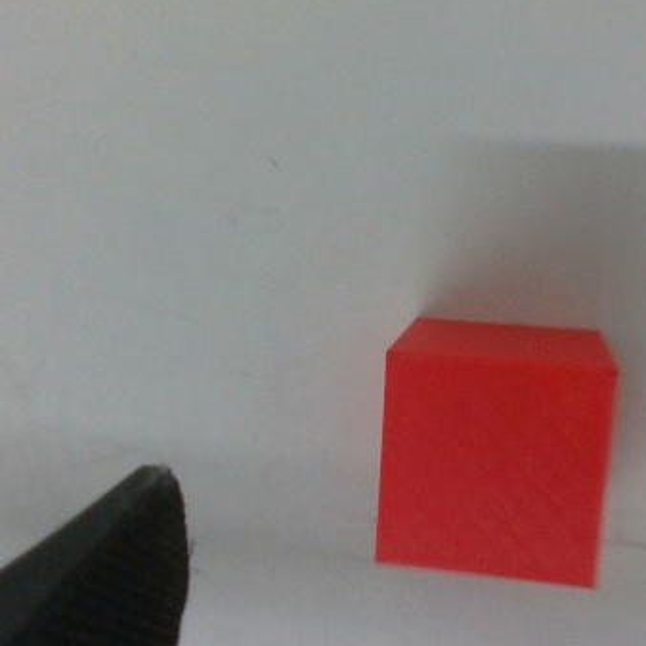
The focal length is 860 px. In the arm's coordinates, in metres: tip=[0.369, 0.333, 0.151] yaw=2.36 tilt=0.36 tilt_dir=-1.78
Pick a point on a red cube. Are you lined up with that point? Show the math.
Red cube: at (497, 388)
Going straight down, the gripper lands at: (490, 436)
Error right in the picture ~ 0.001 m
Error up in the picture ~ 0.010 m
Picture right, in the arm's axes = (cos(yaw), sin(yaw)) = (cos(2.36), sin(2.36)) = (-0.710, 0.704)
Picture up, in the arm's axes = (-sin(yaw), cos(yaw)) = (-0.704, -0.710)
Move = error right * picture right + error up * picture up = 0.001 * (-0.710, 0.704) + 0.010 * (-0.704, -0.710) = (-0.008, -0.006) m
Target = tip + move = (0.369, 0.333) + (-0.008, -0.006) = (0.361, 0.327) m
Length of the move = sqrt((-0.008)**2 + (-0.006)**2) = 0.010 m
Lined up (within 0.02 m)? 0.010 < 0.02, so yes
